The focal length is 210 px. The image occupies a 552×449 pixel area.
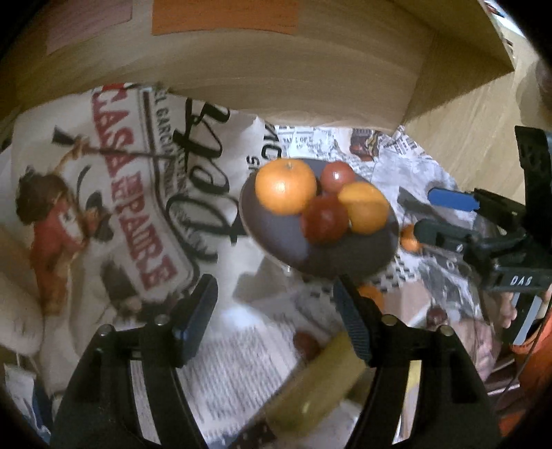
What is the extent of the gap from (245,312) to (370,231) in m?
0.152

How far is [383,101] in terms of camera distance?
359 mm

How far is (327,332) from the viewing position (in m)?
0.163

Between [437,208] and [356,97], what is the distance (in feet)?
0.861

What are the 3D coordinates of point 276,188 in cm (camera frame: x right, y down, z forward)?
(0.0, -3.3, 20.5)

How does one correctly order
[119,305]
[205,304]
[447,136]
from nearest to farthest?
[205,304] < [119,305] < [447,136]

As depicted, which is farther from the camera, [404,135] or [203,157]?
[404,135]

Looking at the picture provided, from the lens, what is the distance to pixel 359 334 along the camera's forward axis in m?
0.074

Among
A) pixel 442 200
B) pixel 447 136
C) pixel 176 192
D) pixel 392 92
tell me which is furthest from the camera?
pixel 392 92

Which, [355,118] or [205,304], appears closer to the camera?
[205,304]

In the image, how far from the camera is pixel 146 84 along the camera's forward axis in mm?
198

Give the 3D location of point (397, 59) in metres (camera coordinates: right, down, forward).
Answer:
(0.247, -0.331, 0.280)

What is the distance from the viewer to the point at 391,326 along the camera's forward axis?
0.066 meters

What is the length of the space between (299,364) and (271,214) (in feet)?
0.510

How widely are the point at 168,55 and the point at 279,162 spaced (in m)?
0.220

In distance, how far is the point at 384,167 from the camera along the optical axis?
384mm

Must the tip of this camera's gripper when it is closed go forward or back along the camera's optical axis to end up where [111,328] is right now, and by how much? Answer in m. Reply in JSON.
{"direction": "back", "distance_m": 0.073}

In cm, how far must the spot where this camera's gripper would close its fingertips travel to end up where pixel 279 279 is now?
6.7

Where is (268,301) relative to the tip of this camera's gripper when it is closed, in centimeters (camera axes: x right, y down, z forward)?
(-0.7, 3.5, 4.9)

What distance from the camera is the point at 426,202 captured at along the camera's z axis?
31.5 centimetres

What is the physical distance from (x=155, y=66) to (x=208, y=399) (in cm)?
36.9

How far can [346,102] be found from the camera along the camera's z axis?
0.346 m

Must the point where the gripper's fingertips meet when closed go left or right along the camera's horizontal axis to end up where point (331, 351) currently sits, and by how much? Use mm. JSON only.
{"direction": "right", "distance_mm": 40}

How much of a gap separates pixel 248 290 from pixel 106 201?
17.7cm

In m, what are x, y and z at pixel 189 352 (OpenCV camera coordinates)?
(-0.034, 0.051, 0.067)

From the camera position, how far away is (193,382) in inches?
4.54

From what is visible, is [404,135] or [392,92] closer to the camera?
[392,92]
